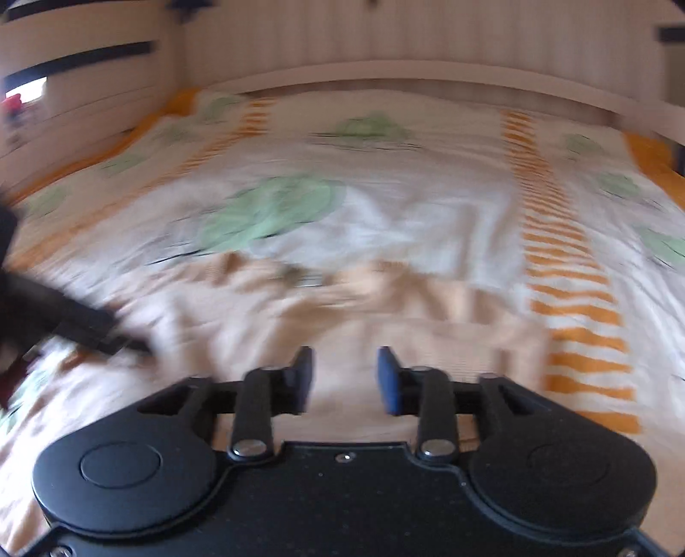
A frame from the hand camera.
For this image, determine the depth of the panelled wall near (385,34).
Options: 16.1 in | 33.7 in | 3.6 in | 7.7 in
33.7 in
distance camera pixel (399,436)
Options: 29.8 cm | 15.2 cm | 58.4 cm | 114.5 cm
15.2 cm
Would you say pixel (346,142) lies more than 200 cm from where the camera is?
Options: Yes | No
No
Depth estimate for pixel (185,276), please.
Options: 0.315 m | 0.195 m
0.315 m
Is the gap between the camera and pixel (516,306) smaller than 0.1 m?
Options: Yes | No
No
